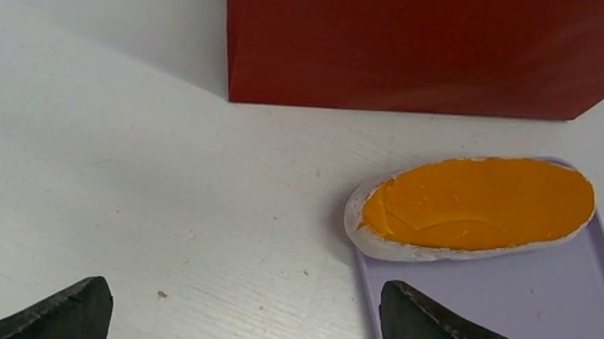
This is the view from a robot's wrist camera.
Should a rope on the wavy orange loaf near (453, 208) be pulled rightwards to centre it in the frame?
no
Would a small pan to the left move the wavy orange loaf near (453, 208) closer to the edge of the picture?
yes
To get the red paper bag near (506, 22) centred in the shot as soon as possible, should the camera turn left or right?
right
